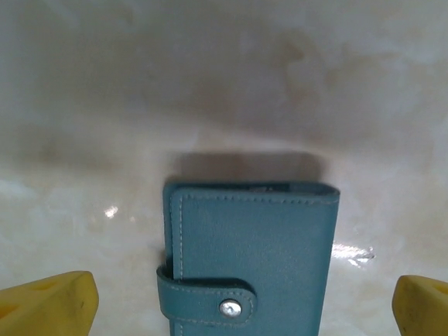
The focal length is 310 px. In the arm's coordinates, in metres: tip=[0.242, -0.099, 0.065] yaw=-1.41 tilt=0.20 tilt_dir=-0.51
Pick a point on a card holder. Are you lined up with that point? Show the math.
Card holder: at (243, 273)
Spot straight below the gripper: (234, 234)
Offset right in the picture ≈ 0.004 m
Offset up in the picture ≈ -0.020 m
Picture right, in the arm's axes = (cos(yaw), sin(yaw)) = (cos(-1.41), sin(-1.41)) = (0.160, -0.987)
Picture up, in the arm's axes = (-sin(yaw), cos(yaw)) = (0.987, 0.160)
Move = offset right × picture right + offset up × picture up = 0.004 × (0.160, -0.987) + (-0.020) × (0.987, 0.160) = (-0.019, -0.007) m
New position = tip + move = (0.242, -0.099) + (-0.019, -0.007) = (0.223, -0.106) m
Length of the move = √((-0.019)² + (-0.007)²) = 0.02025 m
Lined up (within 0.02 m)? 0.02025 ≥ 0.02, so no
